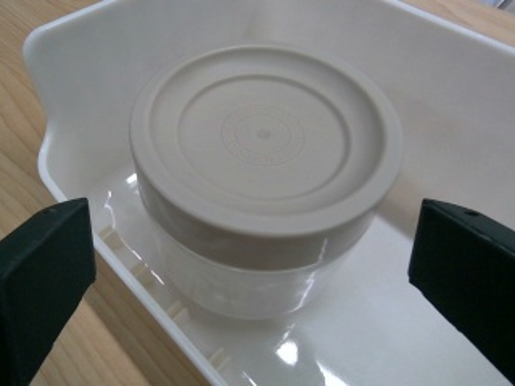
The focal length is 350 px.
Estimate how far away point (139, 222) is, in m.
0.185
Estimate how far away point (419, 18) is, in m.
0.135
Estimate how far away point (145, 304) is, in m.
0.110
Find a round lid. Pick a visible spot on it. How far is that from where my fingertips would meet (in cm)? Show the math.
Where the fingertips would meet: at (247, 213), depth ≈ 11.2 cm
Round lid: at (266, 129), depth ≈ 10.8 cm
Ahead = object depth - fingertip depth = 10.8 - 11.2 = -0.4 cm
Right of the fingertips ≈ 0.5 cm
Down from the fingertips ≈ -2.6 cm
Straight-line distance = sqrt(ahead^2 + right^2 + down^2) = sqrt((-0.4)^2 + 0.5^2 + (-2.6)^2) = 2.7 cm
